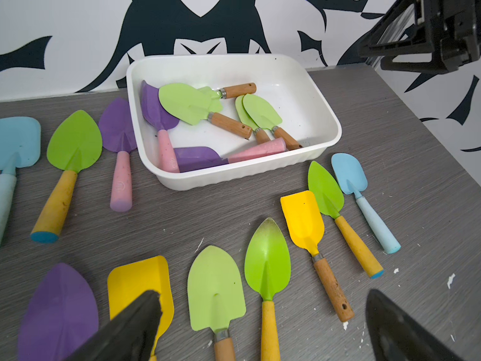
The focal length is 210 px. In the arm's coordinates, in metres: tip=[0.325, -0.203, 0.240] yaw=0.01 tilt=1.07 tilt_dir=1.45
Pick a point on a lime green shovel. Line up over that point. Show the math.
Lime green shovel: at (267, 255)
Spot straight below the gripper: (221, 323)
Gap right in the picture: about 0.062 m
Gap up in the picture: about 0.082 m
Picture right, in the arm's axes = (cos(yaw), sin(yaw)) = (cos(0.01), sin(0.01)) = (1.000, 0.010)
Picture up, in the arm's axes = (-sin(yaw), cos(yaw)) = (-0.010, 1.000)
Move = gap right * picture right + gap up * picture up = 0.062 * (1.000, 0.010) + 0.082 * (-0.010, 1.000) = (0.061, 0.083) m
Goal = tip + move = (0.325, -0.203) + (0.061, 0.083) = (0.386, -0.120) m
Distance to move = sqrt(0.061^2 + 0.083^2) = 0.103 m
Lined up before the move (within 0.02 m)? 0.103 >= 0.02, so no
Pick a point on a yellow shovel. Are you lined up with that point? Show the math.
Yellow shovel: at (145, 275)
Spot straight below the gripper: (221, 323)
Gap right in the picture: about -0.101 m
Gap up in the picture: about 0.048 m
Picture right, in the arm's axes = (cos(yaw), sin(yaw)) = (cos(0.01), sin(0.01)) = (1.000, 0.010)
Picture up, in the arm's axes = (-sin(yaw), cos(yaw)) = (-0.010, 1.000)
Move = gap right * picture right + gap up * picture up = -0.101 * (1.000, 0.010) + 0.048 * (-0.010, 1.000) = (-0.101, 0.047) m
Goal = tip + move = (0.325, -0.203) + (-0.101, 0.047) = (0.224, -0.156) m
Distance to move = sqrt((-0.101)^2 + 0.047^2) = 0.111 m
Lined up (within 0.02 m)? 0.111 >= 0.02, so no
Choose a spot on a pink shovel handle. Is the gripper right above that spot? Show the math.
Pink shovel handle: at (121, 180)
Spot straight below the gripper: (221, 323)
Gap right in the picture: about -0.160 m
Gap up in the picture: about 0.164 m
Picture right, in the arm's axes = (cos(yaw), sin(yaw)) = (cos(0.01), sin(0.01)) = (1.000, 0.010)
Picture up, in the arm's axes = (-sin(yaw), cos(yaw)) = (-0.010, 1.000)
Move = gap right * picture right + gap up * picture up = -0.160 * (1.000, 0.010) + 0.164 * (-0.010, 1.000) = (-0.162, 0.162) m
Goal = tip + move = (0.325, -0.203) + (-0.162, 0.162) = (0.163, -0.041) m
Distance to move = sqrt((-0.162)^2 + 0.162^2) = 0.229 m
Lined up (within 0.02 m)? 0.229 >= 0.02, so no
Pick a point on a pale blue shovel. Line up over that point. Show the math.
Pale blue shovel: at (345, 164)
Spot straight below the gripper: (221, 323)
Gap right in the picture: about 0.238 m
Gap up in the picture: about 0.271 m
Picture right, in the arm's axes = (cos(yaw), sin(yaw)) = (cos(0.01), sin(0.01)) = (1.000, 0.010)
Picture up, in the arm's axes = (-sin(yaw), cos(yaw)) = (-0.010, 1.000)
Move = gap right * picture right + gap up * picture up = 0.238 * (1.000, 0.010) + 0.271 * (-0.010, 1.000) = (0.235, 0.273) m
Goal = tip + move = (0.325, -0.203) + (0.235, 0.273) = (0.560, 0.070) m
Distance to move = sqrt(0.235^2 + 0.273^2) = 0.360 m
Lined up before the move (within 0.02 m)? 0.360 >= 0.02, so no
